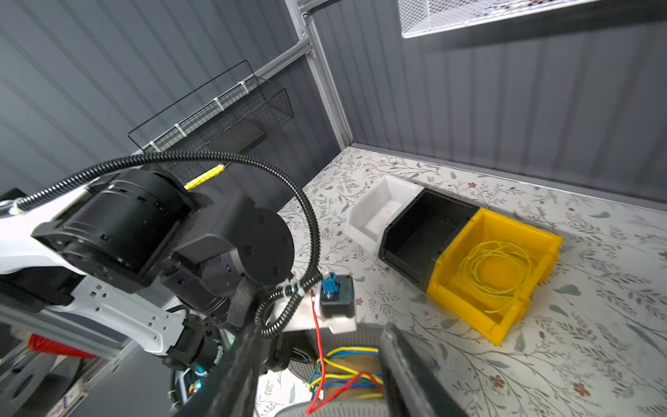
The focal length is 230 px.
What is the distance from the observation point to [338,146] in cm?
100.3

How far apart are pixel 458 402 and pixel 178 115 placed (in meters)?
0.82

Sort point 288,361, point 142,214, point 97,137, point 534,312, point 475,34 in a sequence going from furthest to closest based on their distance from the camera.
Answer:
point 97,137, point 475,34, point 534,312, point 288,361, point 142,214

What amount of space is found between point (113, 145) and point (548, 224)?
0.97 meters

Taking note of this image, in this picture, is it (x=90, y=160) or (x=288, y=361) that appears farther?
(x=90, y=160)

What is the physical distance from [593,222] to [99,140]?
1042 millimetres

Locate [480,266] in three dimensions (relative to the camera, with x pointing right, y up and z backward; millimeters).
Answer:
(299, -110, -438)

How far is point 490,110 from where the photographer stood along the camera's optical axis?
53.3 cm

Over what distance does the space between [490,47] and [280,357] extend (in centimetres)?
61.2

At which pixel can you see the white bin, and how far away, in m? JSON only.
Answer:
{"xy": [379, 209], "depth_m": 0.648}

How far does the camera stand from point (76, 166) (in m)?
0.54

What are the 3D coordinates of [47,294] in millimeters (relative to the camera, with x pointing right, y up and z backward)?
(-350, -109, -297)

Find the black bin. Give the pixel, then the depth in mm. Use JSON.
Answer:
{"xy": [422, 231], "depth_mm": 550}

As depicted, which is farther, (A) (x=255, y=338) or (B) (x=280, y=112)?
(B) (x=280, y=112)

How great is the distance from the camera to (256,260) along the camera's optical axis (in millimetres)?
169

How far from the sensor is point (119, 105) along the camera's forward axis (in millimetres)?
557

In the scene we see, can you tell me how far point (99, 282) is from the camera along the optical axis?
0.35m

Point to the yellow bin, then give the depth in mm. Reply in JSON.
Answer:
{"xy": [541, 253], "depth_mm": 378}

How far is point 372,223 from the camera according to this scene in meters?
0.63

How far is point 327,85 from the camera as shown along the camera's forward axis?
2.816ft
